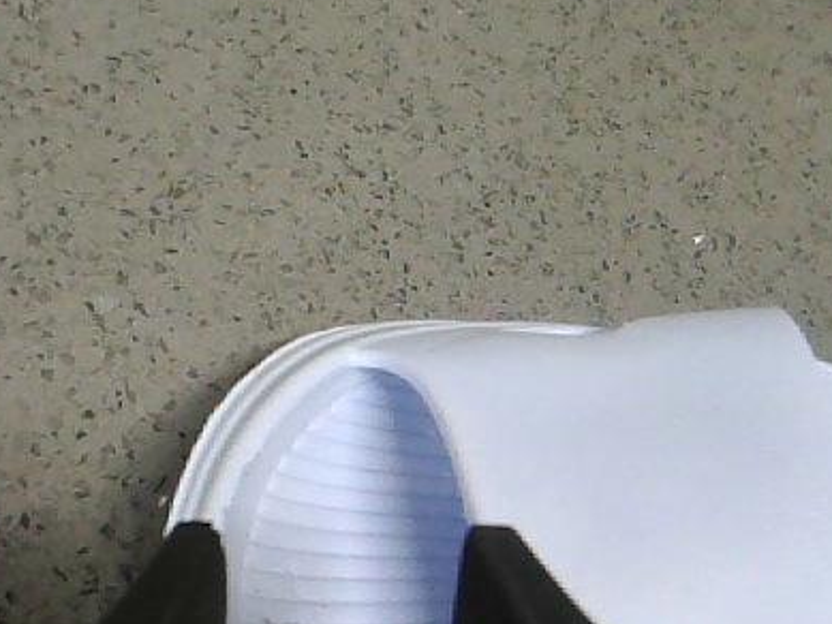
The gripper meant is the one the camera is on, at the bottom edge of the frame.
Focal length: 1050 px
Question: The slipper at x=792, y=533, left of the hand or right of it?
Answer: Aligning the TCP with the slipper at x=792, y=533 requires a shift to the right.

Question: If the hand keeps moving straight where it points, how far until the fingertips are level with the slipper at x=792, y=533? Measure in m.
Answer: Depth-wise, along the approach, the slipper at x=792, y=533 lies in front of the fingers by 0.058 meters.

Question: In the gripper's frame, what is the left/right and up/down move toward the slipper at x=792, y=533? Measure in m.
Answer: In the tool frame, pointing the fingers straight at the slipper at x=792, y=533 calls for a shift of 0.077 meters to the right and 0.030 meters down.

